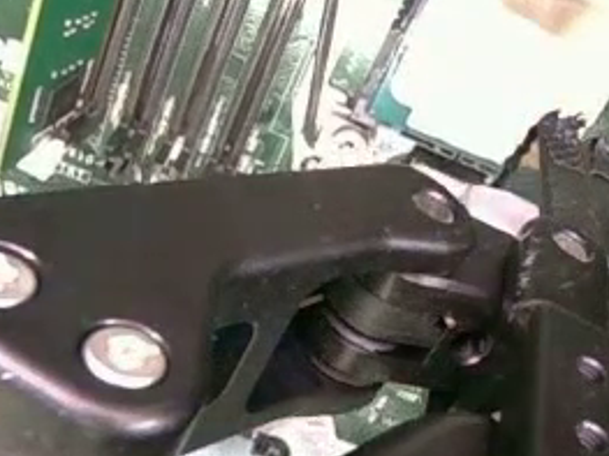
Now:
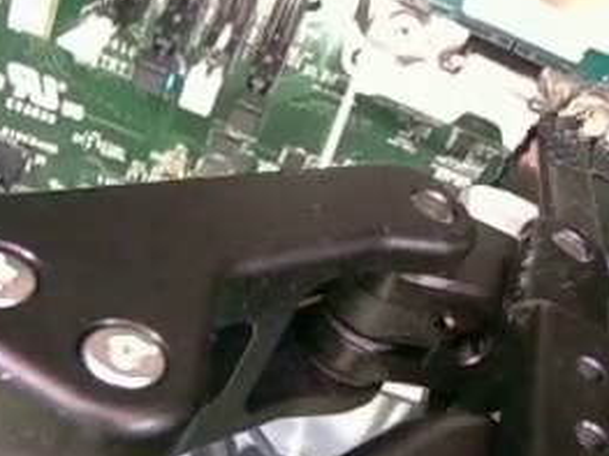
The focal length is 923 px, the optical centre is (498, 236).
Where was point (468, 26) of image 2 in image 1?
[413, 138]
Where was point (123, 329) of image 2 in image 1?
on the gripper
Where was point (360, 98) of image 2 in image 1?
hidden
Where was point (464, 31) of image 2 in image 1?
[409, 142]
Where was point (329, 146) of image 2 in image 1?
hidden
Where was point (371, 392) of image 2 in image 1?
on the gripper
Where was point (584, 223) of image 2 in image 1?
on the gripper
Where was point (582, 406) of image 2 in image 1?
on the gripper
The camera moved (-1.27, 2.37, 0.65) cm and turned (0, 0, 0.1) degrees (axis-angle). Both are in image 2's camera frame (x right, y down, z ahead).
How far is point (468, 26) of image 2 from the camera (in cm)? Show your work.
In image 1: (413, 138)
Lens distortion: small
Without the rotation = (413, 138) rotated by (0, 0, -0.1) degrees = (413, 138)
Shift in y = 138 − 26 = 112 px
Pixels from centre = 138 − 236 = -98 px
Depth = (focal length × move down − pixels from centre × move ahead) ÷ shift = (923 × 2.37 − (-98) × 0.65) ÷ 112 = (2187.51 − (-63.7)) ÷ 112 = 2251.21 ÷ 112 = 20.1 cm
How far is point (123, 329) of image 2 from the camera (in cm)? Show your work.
In image 1: it moves with the camera, so can't triangulate
Estimated depth ≈ 7.1 cm
